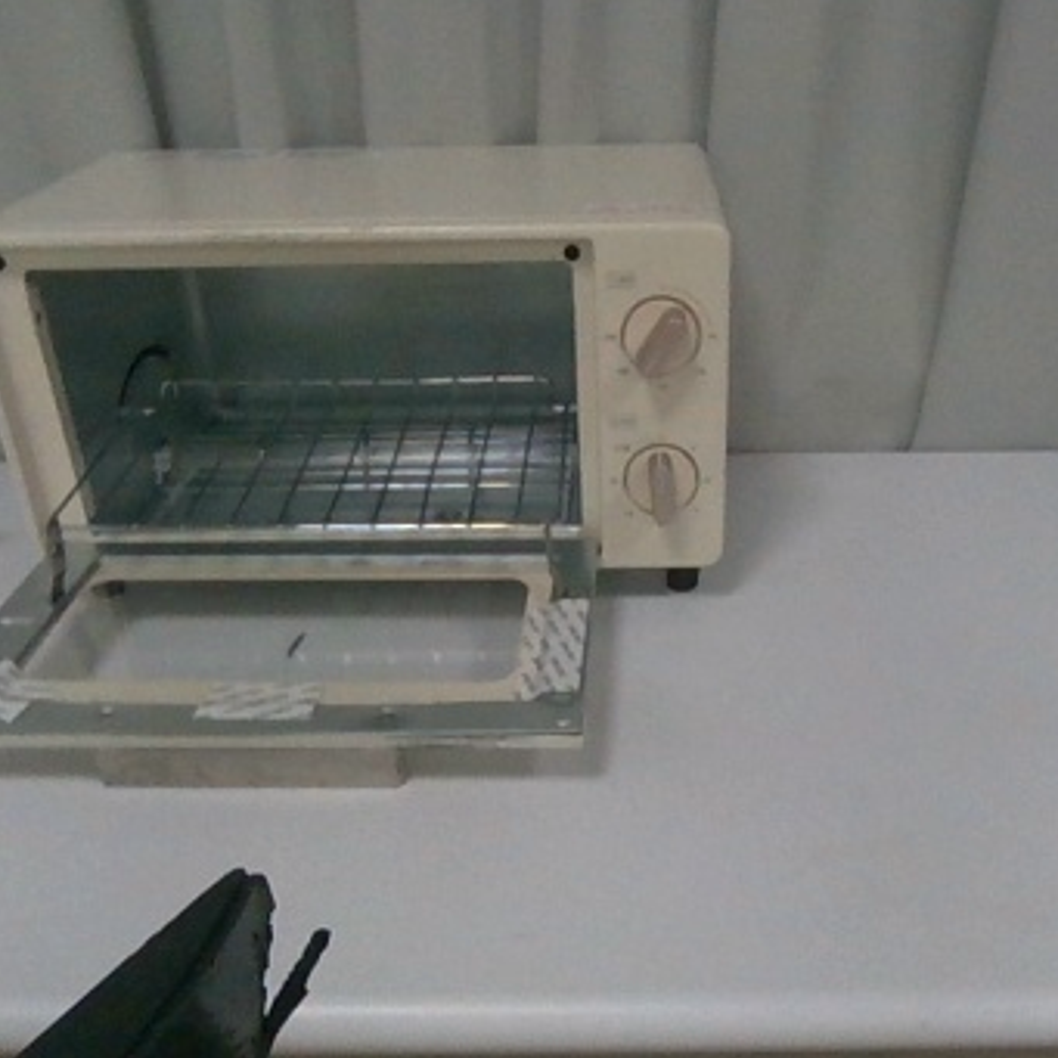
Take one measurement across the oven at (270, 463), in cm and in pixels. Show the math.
Actual size ≈ 34.7 cm
Edges: (10, 463), (721, 463)
Size in the image = 721 − 10 = 711 px
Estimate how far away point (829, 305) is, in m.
0.743
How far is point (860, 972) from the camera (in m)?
0.443
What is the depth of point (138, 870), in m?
0.497
